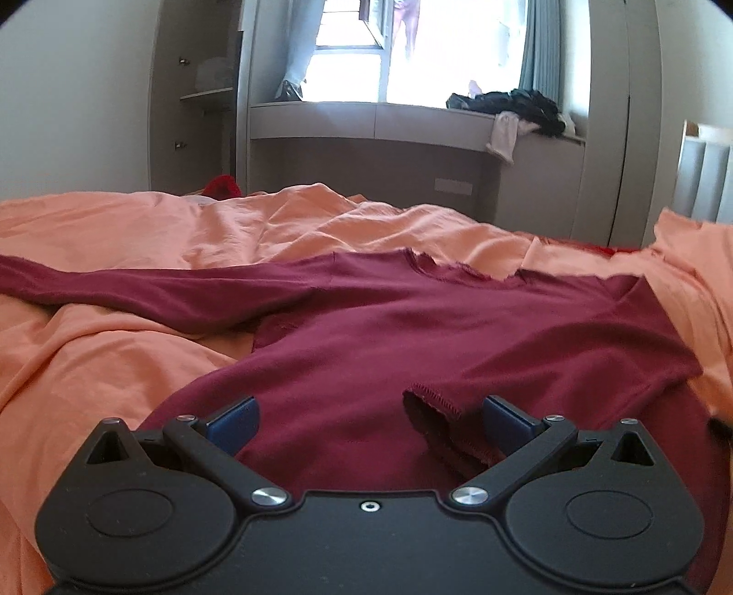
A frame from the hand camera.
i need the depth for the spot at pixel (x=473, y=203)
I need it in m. 2.128 m
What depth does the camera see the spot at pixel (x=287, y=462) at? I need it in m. 0.136 m
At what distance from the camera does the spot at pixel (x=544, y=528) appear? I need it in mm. 49 mm
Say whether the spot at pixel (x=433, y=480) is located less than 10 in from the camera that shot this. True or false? true
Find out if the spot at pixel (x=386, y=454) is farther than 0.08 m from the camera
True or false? true
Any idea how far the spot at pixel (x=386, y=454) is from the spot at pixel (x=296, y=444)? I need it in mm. 41 mm
